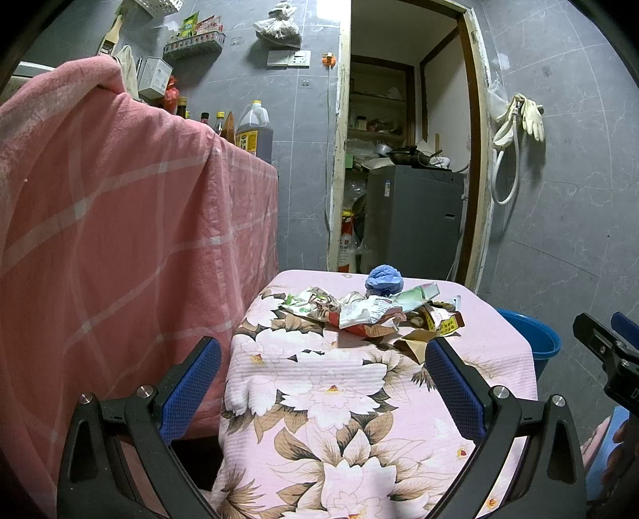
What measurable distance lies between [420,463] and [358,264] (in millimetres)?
1855

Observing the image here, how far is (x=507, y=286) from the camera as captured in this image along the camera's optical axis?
922mm

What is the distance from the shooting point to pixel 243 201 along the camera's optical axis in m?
0.407

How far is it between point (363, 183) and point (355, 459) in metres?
2.122

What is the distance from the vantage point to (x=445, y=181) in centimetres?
127.7

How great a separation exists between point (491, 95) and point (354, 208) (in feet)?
4.473

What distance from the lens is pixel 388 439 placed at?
170mm

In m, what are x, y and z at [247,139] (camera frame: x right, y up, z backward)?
(-0.239, 0.421, -0.691)

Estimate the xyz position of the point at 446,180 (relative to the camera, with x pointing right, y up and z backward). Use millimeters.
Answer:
(764, 537, -1277)

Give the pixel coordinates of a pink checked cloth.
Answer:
(100, 240)

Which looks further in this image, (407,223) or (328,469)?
(407,223)

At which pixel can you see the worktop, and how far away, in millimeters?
(340, 399), 222 millimeters

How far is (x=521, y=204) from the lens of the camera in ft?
2.660

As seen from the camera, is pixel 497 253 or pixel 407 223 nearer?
pixel 497 253

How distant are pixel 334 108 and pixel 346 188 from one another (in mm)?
1277

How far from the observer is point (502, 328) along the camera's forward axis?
32.6cm

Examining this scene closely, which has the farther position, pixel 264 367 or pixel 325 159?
pixel 325 159

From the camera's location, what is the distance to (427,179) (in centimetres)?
126.4

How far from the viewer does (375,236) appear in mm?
1589
